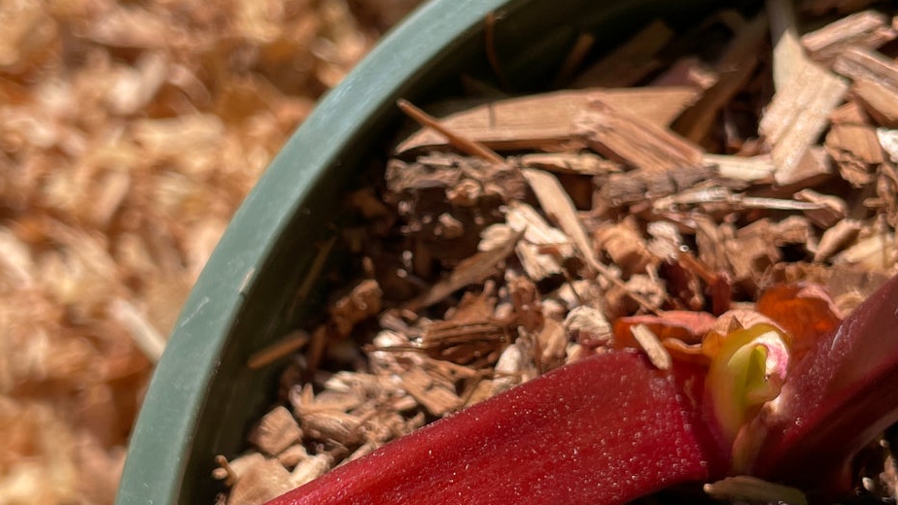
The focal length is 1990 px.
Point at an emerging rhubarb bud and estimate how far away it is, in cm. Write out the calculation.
Location: (740, 359)
Edge pixels: (685, 387), (835, 311)
Span in pixels = sqrt((835 - 685)**2 + (387 - 311)**2) = 168 px
Physical span ~ 2.2 cm
Distance = focal length * physical span / span in pixels = 1990 * 2.2 / 168 = 26.1 cm
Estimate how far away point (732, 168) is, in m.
0.284
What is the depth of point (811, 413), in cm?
25.3
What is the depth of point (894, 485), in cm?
26.5
